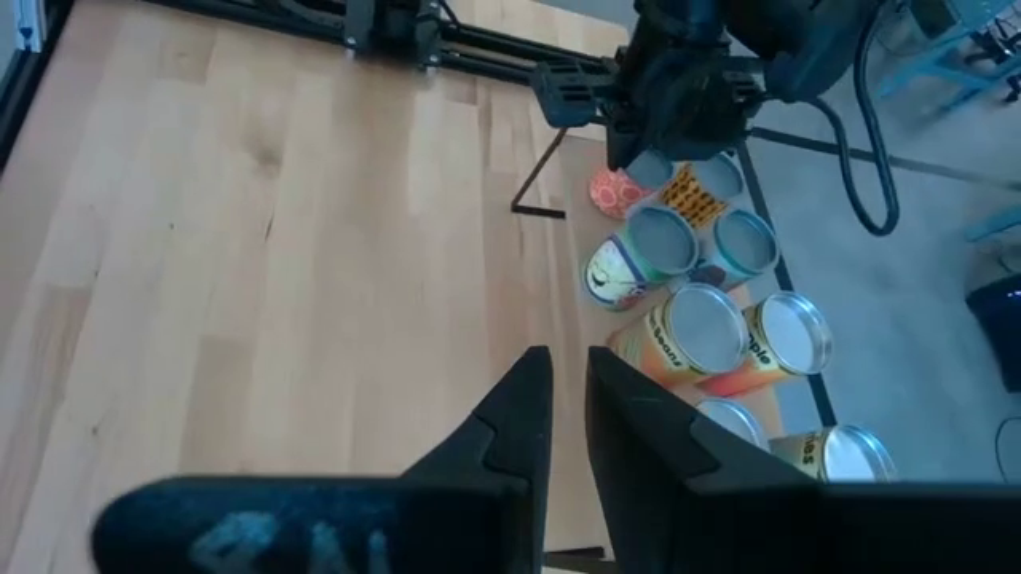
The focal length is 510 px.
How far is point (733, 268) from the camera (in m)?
0.44
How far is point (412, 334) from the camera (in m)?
0.55
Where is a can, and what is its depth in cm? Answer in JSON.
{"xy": [788, 329], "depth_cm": 39.8}
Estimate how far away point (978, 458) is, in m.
2.00
